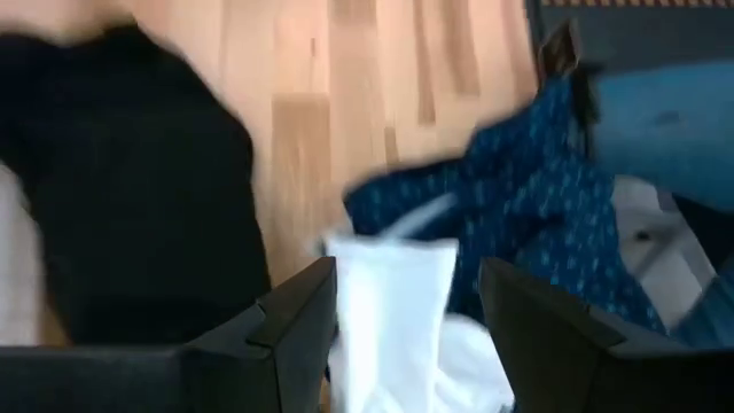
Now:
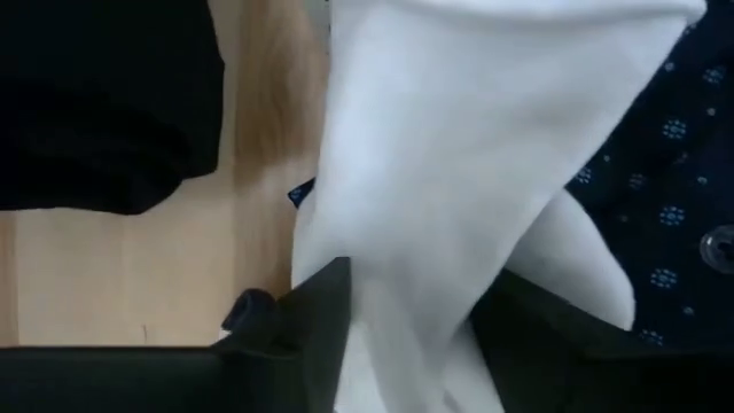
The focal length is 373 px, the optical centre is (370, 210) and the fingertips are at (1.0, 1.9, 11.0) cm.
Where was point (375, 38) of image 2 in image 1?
[357, 280]
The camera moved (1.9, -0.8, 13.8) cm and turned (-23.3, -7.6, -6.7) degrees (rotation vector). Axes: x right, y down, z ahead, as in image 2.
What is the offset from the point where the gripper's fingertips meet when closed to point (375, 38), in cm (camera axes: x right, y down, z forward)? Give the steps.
Same point in image 1: (357, 280)
Lens distortion: small
Corrected for the turn = (357, 280) rotated by (23.3, 7.6, 6.7) degrees = (408, 127)
Parallax in y = 127 − 38 = 89 px
Pixels from centre = 127 − 210 = -83 px
Depth = (focal length × move down − pixels from centre × move ahead) ÷ parallax = (373 × (-0.8) − (-83) × 13.8) ÷ 89 = (-298.4 − (-1145.4)) ÷ 89 = 847 ÷ 89 = 9.5 cm
Right of the camera = (x − centre x) × depth ÷ focal length = (375 − 370) × 9.5 ÷ 373 = 0.1 cm
Down from the camera = (y − centre y) × depth ÷ focal length = (38 − 210) × 9.5 ÷ 373 = -4.4 cm
Offset = (right, down, depth) − fingertips = (0.1, -4.4, 9.5) − (1.0, 1.9, 11.0) = (-0.9, -6.3, -1.5) cm
Between the fingers? no
